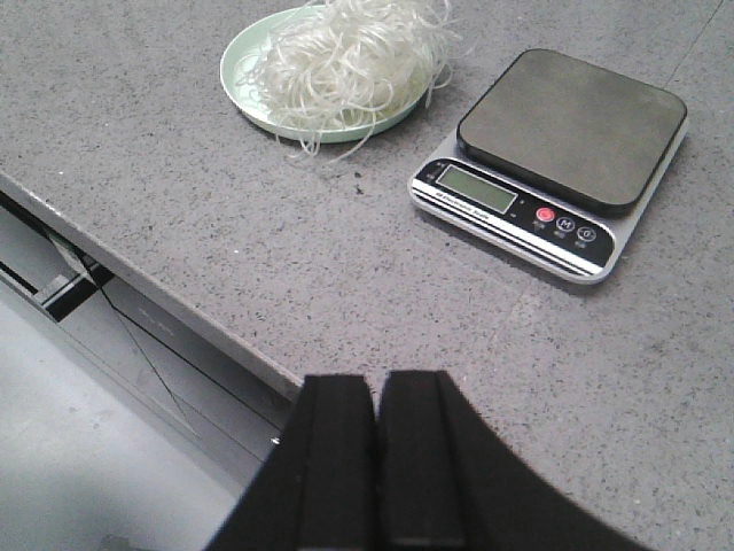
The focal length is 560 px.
How far does the spot at x=146, y=180 sit from the spot at x=591, y=268 (centimetres)? about 32.5 cm
Going by depth from the camera, is the spot at x=562, y=458 the nearer one relative to the spot at x=192, y=51? Write 1 for yes and 0 for no. 1
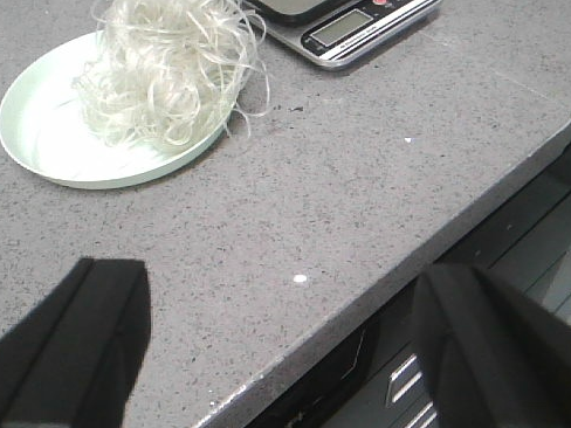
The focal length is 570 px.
How far does the spot at x=302, y=267 sit from the spot at x=38, y=185 (centimetres)? about 20.2 cm
Going by depth from the camera, is the spot at x=75, y=377 the nearer one relative to the spot at x=38, y=185? Write 1 for yes and 0 for no. 1
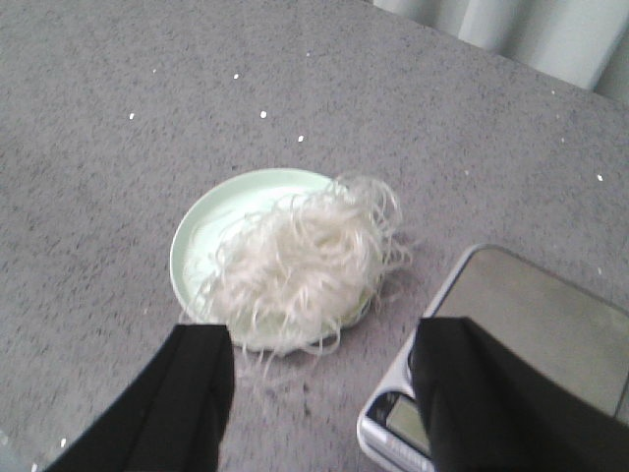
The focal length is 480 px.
How far does the spot at x=109, y=420 sit from the spot at x=16, y=82 (centimetres)? about 62.6 cm
Going by depth from the camera, is the spot at x=512, y=235 the nearer one relative to the spot at x=437, y=137? Write 1 for yes and 0 for no. 1
